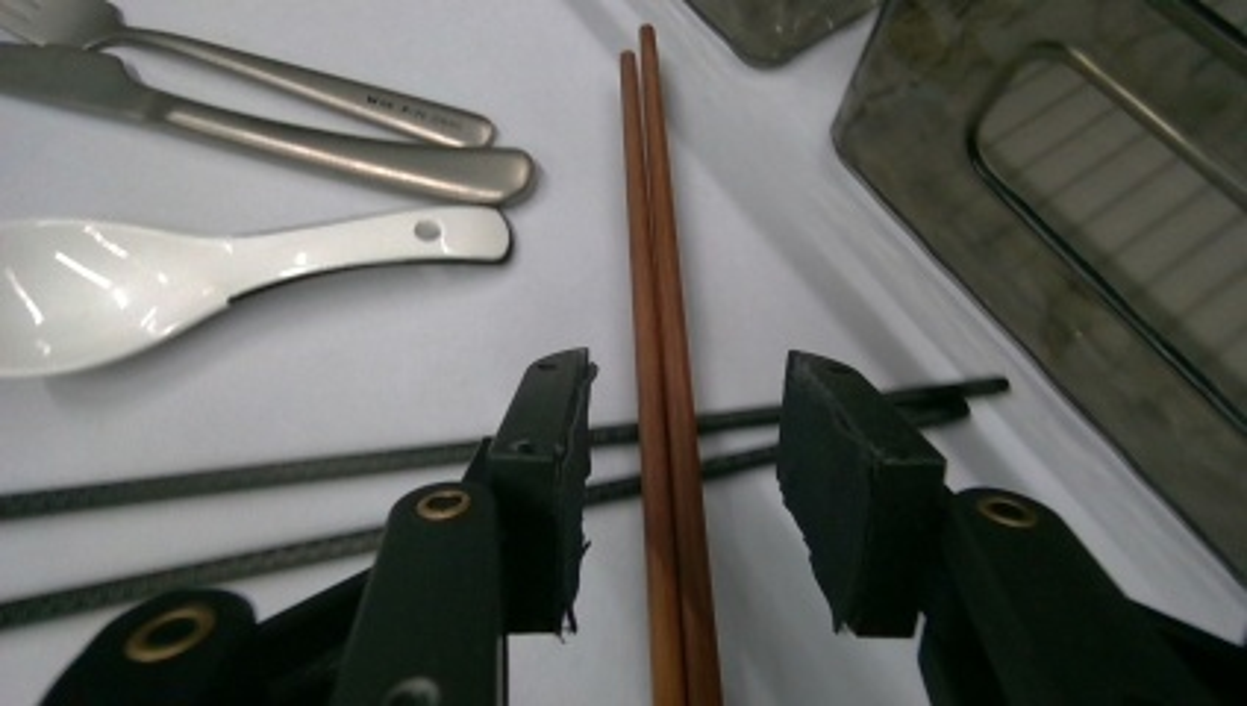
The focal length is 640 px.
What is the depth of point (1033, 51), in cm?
10.9
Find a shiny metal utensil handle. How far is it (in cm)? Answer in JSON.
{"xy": [422, 119], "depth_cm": 17.9}
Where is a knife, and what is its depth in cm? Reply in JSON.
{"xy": [74, 80], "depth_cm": 19.0}
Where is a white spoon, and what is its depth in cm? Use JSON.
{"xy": [110, 286], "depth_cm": 15.5}
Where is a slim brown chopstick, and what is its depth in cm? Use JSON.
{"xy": [663, 372], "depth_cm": 14.8}
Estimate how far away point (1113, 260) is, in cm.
15.7
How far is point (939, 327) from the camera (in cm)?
15.5
